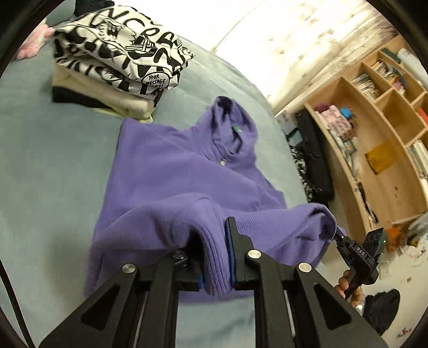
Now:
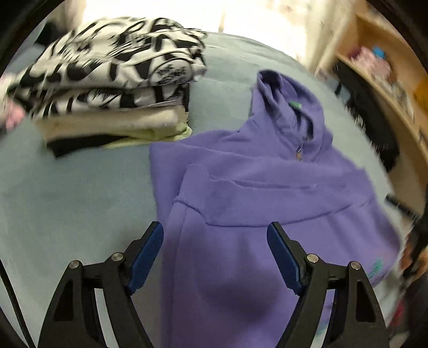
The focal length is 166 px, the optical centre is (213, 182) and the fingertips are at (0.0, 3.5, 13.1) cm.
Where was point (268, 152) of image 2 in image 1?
[197, 151]
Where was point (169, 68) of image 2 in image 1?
[156, 76]
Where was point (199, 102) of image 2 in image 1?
[165, 103]
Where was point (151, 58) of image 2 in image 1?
[149, 65]
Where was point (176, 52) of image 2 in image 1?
[165, 68]
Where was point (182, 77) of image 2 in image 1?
[161, 84]
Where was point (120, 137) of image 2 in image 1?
[106, 107]
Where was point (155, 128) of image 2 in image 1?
[131, 110]
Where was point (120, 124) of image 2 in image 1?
[113, 98]
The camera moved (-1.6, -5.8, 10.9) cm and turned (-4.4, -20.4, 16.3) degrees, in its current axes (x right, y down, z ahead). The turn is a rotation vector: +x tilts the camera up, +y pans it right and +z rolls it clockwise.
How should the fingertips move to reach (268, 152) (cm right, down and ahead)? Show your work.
In image 1: (197, 151)
Lens distortion: too large to triangulate
Depth by eye ≈ 25.4 cm
Right of the camera ≈ 8.9 cm
Down from the camera ≈ -4.7 cm
From the fingertips = (right, down, depth) − fingertips = (8.9, -4.7, 25.4) − (0.0, 3.5, 13.1) = (8.9, -8.2, 12.3) cm
Between the fingers? no
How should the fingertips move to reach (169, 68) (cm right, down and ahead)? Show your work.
In image 1: (156, 76)
Lens distortion: too large to triangulate
Depth by eye ≈ 14.5 cm
Right of the camera ≈ -4.8 cm
Down from the camera ≈ -12.4 cm
From the fingertips = (right, down, depth) − fingertips = (-4.8, -12.4, 14.5) − (0.0, 3.5, 13.1) = (-4.8, -15.9, 1.4) cm
Between the fingers? no
